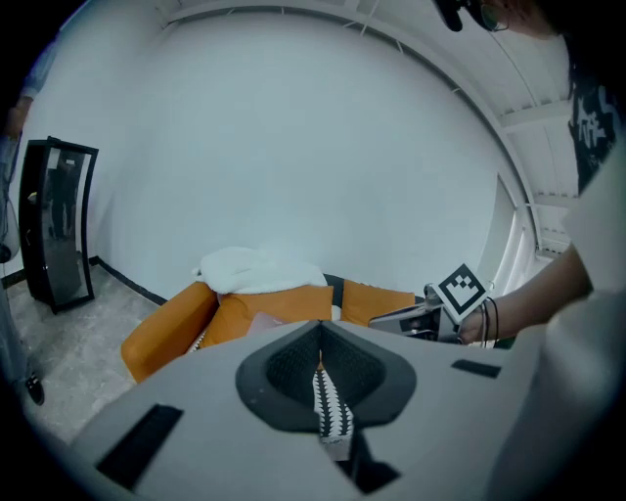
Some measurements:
distance camera to the spot at (351, 271):
878 mm
distance the spot at (352, 308) to the spot at (398, 287):
466 mm
the spot at (352, 308) depth estimate:
740 mm
the spot at (398, 287) camera distance:
966 mm
the spot at (380, 219) camera distance:
843 mm
the spot at (361, 134) depth (from camera):
726 mm
